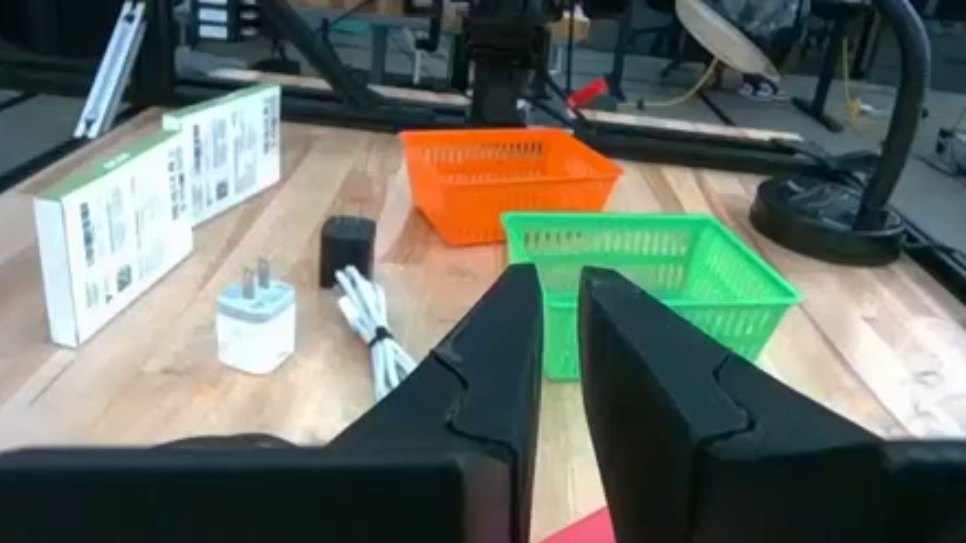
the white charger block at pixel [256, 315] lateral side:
Left
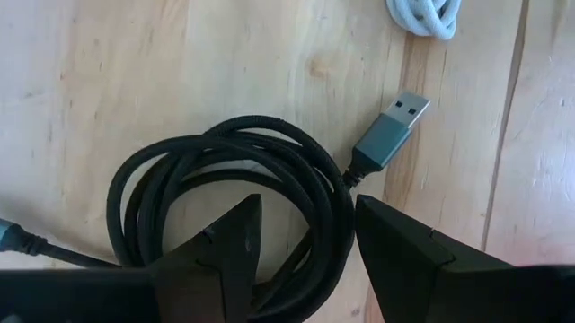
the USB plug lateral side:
Right
